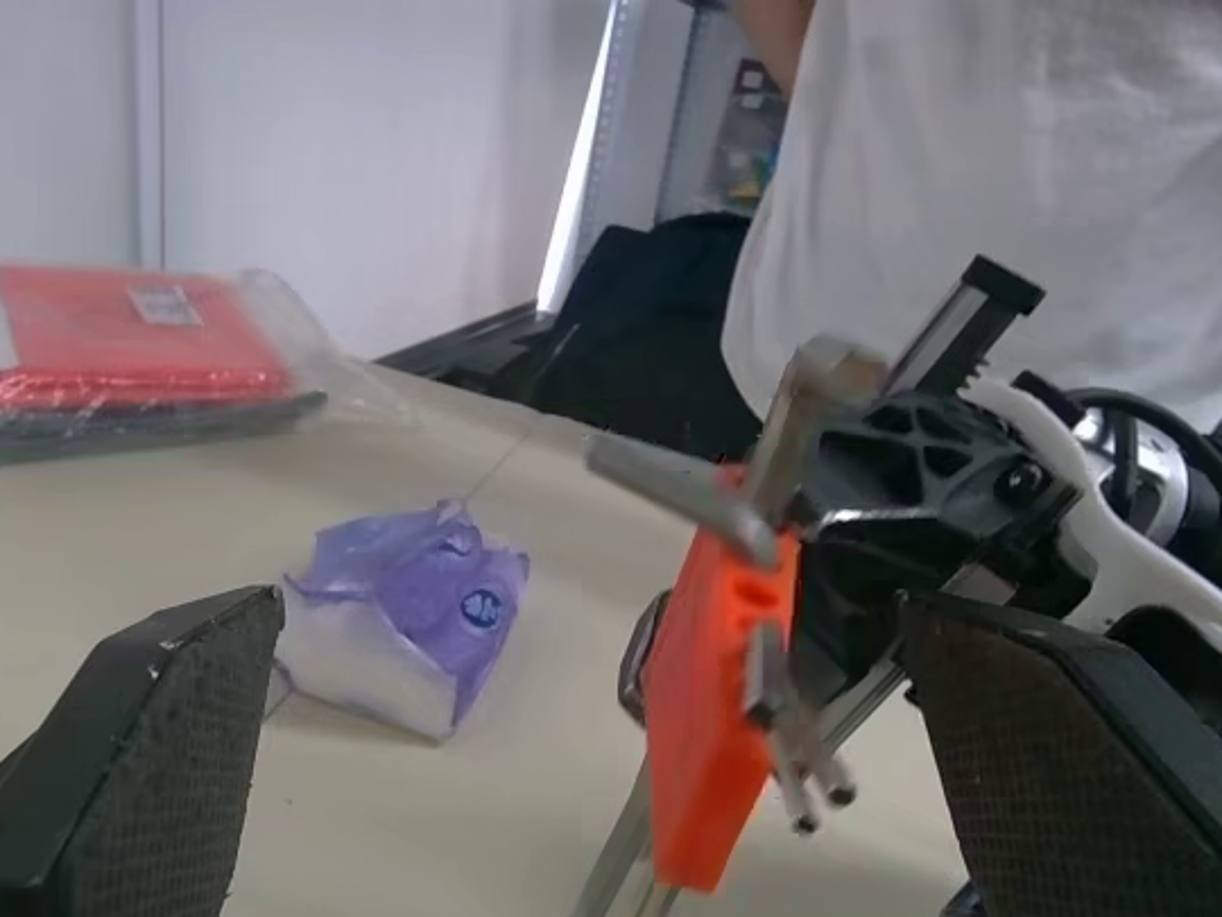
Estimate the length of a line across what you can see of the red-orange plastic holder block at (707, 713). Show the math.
Real size ≈ 3.8 cm
Opposite edges: (684, 886), (730, 554)
Size in the image = √((730 - 684)² + (886 - 554)²) = 335 px
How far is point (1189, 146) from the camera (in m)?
0.53
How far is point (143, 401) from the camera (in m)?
0.52
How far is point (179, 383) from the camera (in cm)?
53.7
